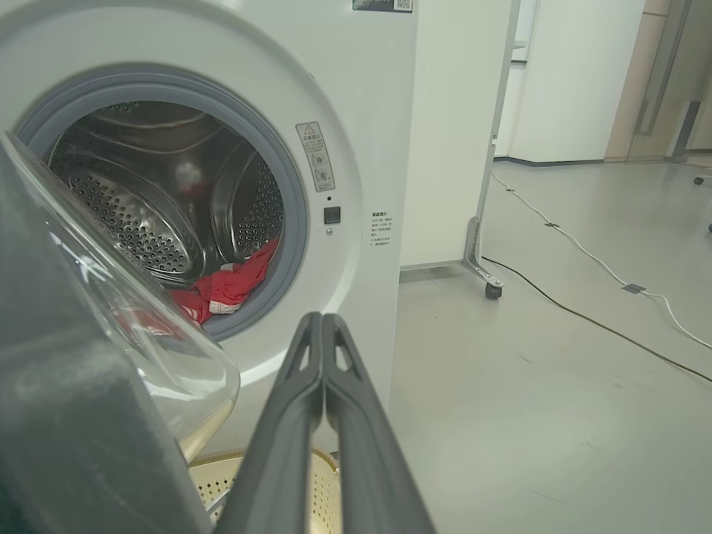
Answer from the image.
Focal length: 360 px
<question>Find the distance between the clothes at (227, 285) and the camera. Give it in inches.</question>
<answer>17.8 inches</answer>
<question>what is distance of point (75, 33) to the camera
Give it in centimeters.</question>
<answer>25.8 centimeters</answer>
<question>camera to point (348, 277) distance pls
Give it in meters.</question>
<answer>0.471 meters</answer>
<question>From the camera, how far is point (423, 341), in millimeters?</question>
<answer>1032 millimeters</answer>
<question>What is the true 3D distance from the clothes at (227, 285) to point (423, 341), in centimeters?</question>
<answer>70.2 centimeters</answer>
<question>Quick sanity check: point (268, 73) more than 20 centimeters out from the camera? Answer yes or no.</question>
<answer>yes</answer>
